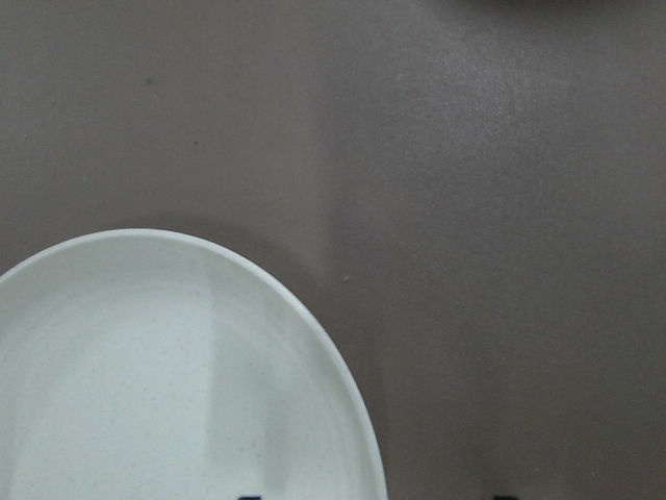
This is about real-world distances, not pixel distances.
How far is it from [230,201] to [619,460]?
0.172 meters

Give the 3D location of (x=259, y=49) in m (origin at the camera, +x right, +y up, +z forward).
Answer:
(-0.034, 0.091, 0.220)

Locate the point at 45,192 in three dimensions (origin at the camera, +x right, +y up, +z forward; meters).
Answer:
(-0.141, 0.027, 0.234)

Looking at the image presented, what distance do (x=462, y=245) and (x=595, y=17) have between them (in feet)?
0.339

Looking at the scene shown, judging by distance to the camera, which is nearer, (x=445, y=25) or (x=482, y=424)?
(x=482, y=424)

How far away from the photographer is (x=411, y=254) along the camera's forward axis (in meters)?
0.185

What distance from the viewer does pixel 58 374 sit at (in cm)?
20.4

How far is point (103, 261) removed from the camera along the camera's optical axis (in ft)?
0.637

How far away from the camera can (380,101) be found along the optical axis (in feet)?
0.657

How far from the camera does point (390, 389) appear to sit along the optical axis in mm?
177

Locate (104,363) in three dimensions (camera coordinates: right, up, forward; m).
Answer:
(-0.096, -0.048, 0.202)

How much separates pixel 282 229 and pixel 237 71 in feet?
0.260

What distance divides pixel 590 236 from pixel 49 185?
0.240 metres

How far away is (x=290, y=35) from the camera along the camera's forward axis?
0.217 metres

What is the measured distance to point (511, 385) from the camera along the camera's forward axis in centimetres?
16.7

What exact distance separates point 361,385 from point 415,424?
0.077 ft

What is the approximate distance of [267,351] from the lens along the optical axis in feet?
0.601

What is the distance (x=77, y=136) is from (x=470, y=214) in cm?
19.0

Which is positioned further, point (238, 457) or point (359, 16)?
point (359, 16)

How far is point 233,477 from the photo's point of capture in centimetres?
18.1

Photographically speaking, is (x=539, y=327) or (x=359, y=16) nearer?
(x=539, y=327)
